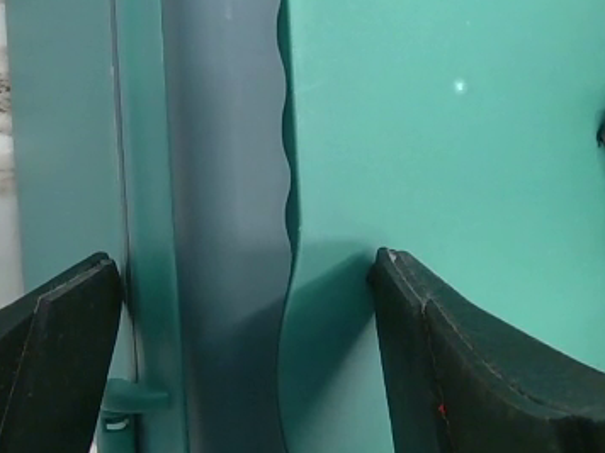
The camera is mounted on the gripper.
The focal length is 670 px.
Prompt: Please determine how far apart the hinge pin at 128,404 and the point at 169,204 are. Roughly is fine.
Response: about 42 millimeters

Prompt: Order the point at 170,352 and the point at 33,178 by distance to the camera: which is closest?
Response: the point at 170,352

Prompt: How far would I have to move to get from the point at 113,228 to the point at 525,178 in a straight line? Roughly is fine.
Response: about 109 millimeters

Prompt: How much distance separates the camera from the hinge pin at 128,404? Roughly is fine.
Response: about 136 millimeters

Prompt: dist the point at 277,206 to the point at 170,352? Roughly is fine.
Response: about 36 millimeters

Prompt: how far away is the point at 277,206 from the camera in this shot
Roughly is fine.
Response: about 134 millimeters

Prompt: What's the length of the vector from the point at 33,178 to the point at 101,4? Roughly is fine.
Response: about 94 millimeters

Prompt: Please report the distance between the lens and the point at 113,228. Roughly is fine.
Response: about 149 millimeters

